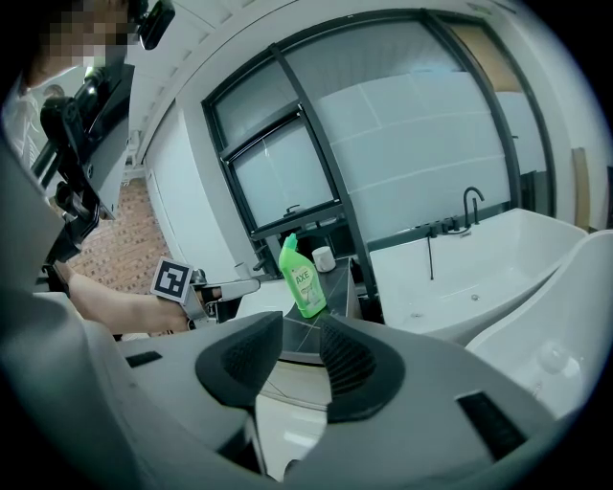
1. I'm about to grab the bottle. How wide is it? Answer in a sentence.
To grasp the bottle, the gripper must open about 82 mm.
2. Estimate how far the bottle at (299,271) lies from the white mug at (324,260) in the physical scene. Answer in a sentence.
The distance from the white mug at (324,260) to the bottle at (299,271) is 250 mm.
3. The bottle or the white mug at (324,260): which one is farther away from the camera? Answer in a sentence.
Given the bottle and the white mug at (324,260), the farther one from the lens is the white mug.
